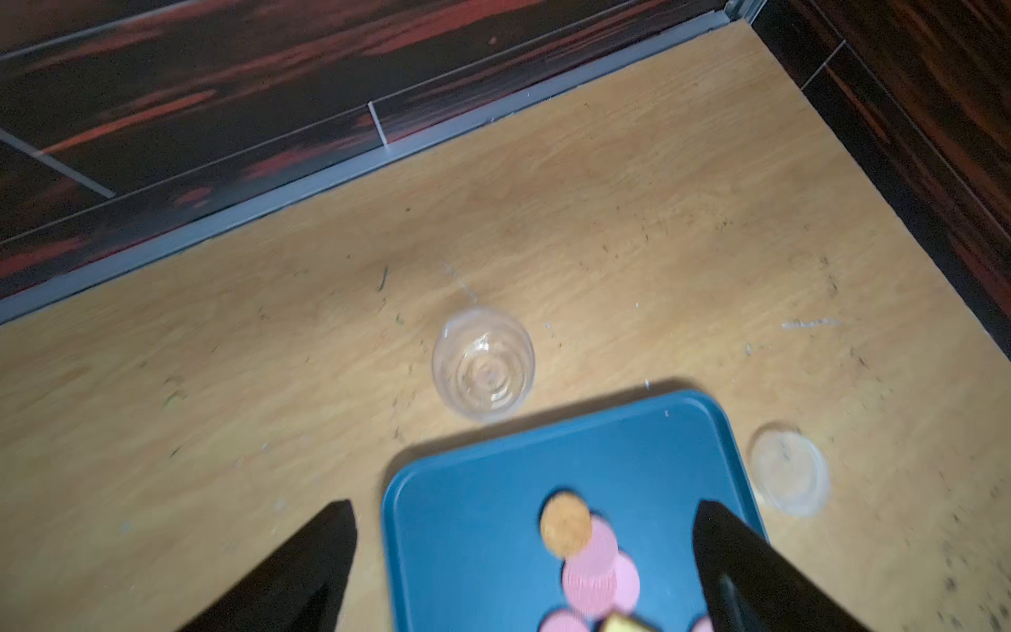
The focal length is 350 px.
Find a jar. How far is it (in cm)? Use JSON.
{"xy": [483, 364], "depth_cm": 32.5}
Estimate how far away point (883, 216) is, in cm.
40.2
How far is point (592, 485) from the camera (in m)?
0.304
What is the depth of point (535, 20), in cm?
35.2
